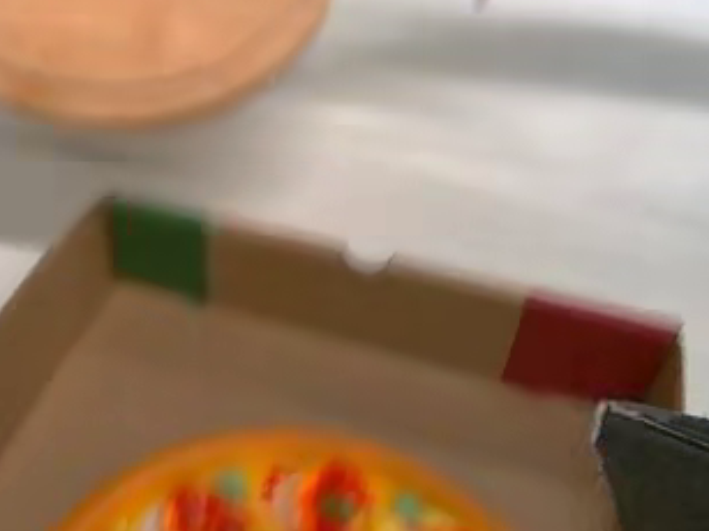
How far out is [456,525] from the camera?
0.29 metres

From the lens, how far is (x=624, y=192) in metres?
0.44

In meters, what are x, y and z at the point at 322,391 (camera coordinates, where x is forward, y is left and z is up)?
(0.345, 0.013, -0.048)

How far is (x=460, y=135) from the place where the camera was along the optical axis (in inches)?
18.26

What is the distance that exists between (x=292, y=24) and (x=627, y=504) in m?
0.30

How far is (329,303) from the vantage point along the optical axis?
355 millimetres

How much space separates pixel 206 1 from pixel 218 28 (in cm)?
1.6

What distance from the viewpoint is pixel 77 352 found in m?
0.35

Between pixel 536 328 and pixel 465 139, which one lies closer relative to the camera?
pixel 536 328

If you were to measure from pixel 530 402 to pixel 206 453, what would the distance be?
12.5cm

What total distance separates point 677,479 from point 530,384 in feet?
0.87

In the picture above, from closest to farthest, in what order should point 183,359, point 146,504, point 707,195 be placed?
point 146,504 → point 183,359 → point 707,195

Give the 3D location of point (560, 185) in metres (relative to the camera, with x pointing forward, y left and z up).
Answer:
(0.444, -0.092, 0.036)

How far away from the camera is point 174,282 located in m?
0.37

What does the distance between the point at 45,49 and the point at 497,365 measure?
0.21m

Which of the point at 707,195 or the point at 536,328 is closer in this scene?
the point at 536,328

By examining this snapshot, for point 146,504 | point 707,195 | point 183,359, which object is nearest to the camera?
point 146,504

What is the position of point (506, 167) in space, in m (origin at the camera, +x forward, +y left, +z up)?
(0.449, -0.069, 0.045)

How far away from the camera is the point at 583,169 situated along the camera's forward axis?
0.45 metres

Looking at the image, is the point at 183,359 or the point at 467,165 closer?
the point at 183,359

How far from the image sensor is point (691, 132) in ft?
1.58

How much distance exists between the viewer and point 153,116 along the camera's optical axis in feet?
1.12

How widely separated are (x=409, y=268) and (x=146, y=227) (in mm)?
106
